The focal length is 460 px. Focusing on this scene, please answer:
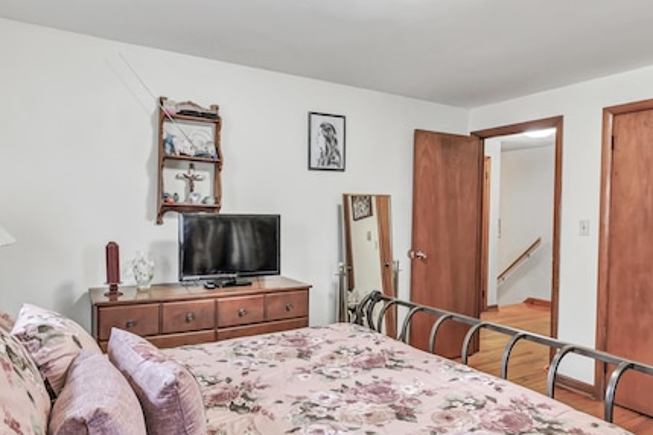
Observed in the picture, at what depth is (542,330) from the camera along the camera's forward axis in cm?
563

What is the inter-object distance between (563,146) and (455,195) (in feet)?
3.13

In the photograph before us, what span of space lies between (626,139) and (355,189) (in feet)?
6.44

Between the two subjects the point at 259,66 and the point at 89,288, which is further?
the point at 259,66

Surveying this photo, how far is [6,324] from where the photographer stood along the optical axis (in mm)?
1513

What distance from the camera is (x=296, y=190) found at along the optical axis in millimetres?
3559

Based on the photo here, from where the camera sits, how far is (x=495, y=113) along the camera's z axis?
4311 millimetres

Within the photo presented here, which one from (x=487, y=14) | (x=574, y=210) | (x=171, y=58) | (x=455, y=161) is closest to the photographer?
(x=487, y=14)

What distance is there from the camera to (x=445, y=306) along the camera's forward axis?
13.7 ft

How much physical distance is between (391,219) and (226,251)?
1632 millimetres

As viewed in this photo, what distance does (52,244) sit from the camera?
2674 mm

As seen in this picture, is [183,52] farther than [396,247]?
No

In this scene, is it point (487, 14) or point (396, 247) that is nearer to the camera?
point (487, 14)

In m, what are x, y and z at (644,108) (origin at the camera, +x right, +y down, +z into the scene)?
(2.16, -0.73, 3.24)

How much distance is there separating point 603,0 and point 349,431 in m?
2.29

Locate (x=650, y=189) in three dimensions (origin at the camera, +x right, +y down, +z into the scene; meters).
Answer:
(2.20, -0.18, 3.21)

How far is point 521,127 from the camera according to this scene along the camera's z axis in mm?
4078

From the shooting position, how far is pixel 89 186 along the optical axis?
9.18 feet

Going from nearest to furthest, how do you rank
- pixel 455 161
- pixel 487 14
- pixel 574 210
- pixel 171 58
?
pixel 487 14 < pixel 171 58 < pixel 574 210 < pixel 455 161

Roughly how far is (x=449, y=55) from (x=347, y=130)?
1030 millimetres

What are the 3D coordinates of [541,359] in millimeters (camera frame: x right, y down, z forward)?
(1973, 1316, 4214)

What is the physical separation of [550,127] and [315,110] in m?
1.92

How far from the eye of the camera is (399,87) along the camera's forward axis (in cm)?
383
